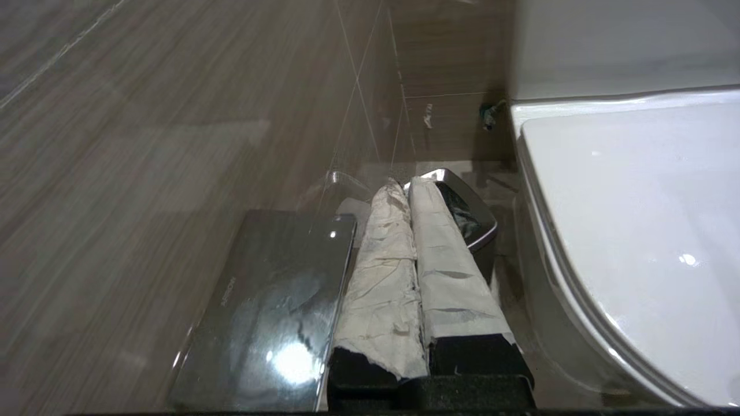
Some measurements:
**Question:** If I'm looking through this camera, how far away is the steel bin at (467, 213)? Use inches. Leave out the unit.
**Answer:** 32.2

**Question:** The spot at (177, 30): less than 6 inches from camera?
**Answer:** No

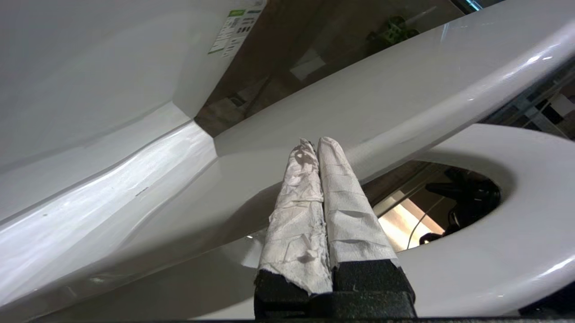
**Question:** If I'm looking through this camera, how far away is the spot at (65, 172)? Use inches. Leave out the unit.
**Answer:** 12.6

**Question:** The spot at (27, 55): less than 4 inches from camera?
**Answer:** No

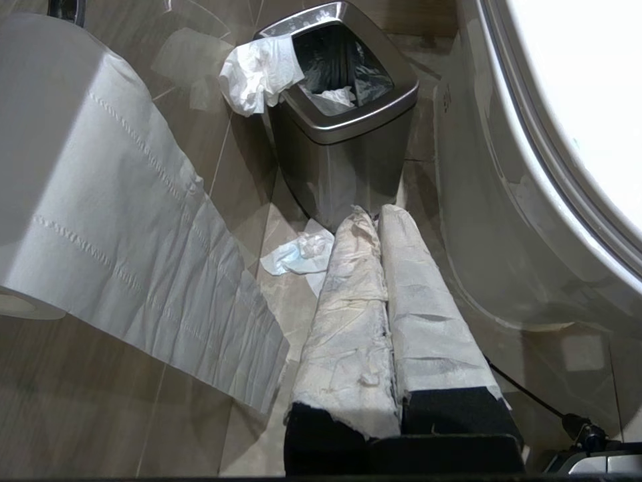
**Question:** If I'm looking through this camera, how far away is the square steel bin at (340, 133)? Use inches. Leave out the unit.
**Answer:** 22.1

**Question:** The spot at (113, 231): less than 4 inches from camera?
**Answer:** No

